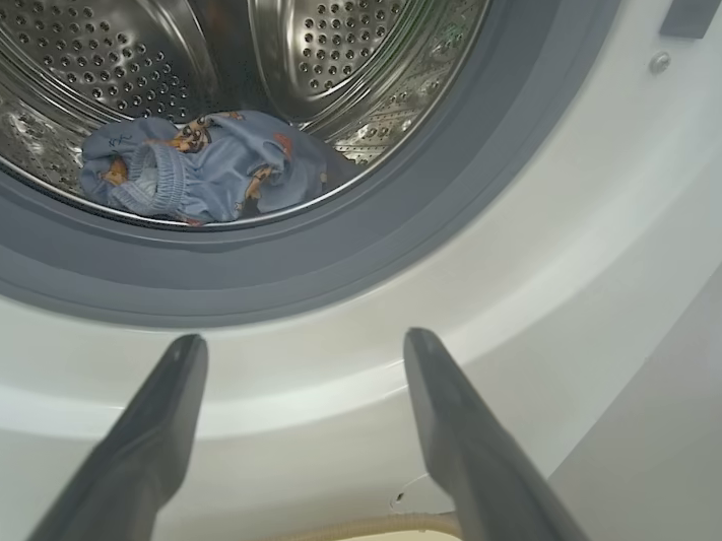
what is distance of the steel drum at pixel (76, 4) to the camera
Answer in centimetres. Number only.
40.6
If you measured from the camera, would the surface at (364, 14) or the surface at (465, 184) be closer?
surface at (465, 184)
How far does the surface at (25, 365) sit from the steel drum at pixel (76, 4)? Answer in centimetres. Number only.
34.7
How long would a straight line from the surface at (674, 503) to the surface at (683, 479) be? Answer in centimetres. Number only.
3.5
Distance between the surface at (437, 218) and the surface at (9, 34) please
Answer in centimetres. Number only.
42.5
